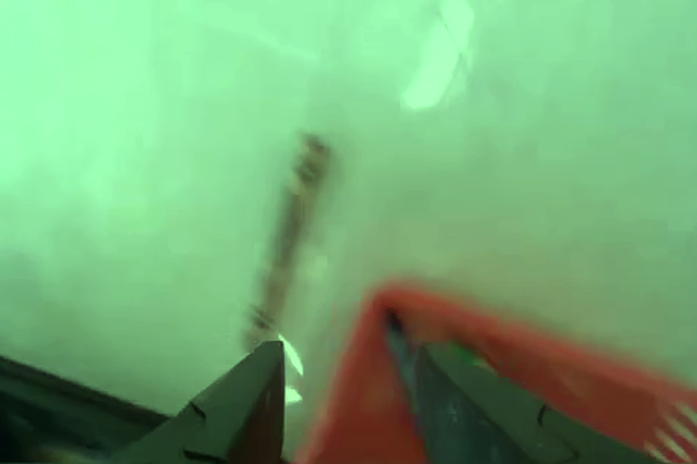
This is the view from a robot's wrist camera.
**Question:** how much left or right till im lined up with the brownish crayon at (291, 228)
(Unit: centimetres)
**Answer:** 1.7 cm left

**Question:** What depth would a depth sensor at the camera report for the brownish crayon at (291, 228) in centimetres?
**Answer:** approx. 19.7 cm

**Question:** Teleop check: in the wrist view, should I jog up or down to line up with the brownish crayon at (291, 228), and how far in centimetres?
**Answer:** 0.7 cm up

